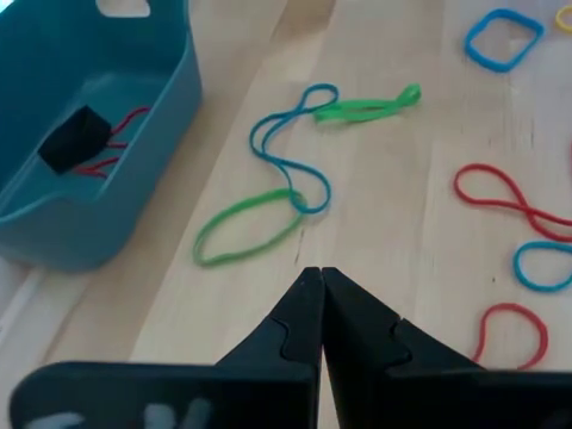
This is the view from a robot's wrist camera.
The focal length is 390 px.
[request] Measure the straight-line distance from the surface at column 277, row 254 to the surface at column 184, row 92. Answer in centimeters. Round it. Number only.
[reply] 13
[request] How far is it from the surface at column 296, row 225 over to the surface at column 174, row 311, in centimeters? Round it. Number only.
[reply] 9
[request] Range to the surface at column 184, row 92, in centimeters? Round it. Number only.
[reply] 27
